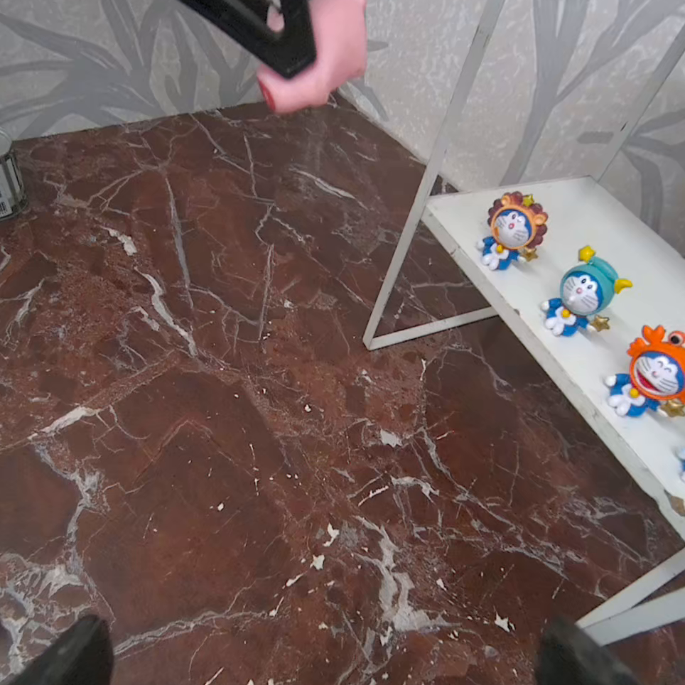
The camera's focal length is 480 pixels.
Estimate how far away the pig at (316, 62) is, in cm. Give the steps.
Physical span ≈ 5.4 cm
Opposite edges: (277, 112), (365, 1)
Apparent span = √((365 - 277)² + (112 - 1)²) = 142 px
Depth = focal length · physical span / apparent span = 480 · 5.4 / 142 = 18.3 cm
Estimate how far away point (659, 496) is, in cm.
25.2
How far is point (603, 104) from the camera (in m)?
0.572
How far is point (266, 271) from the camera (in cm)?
53.5
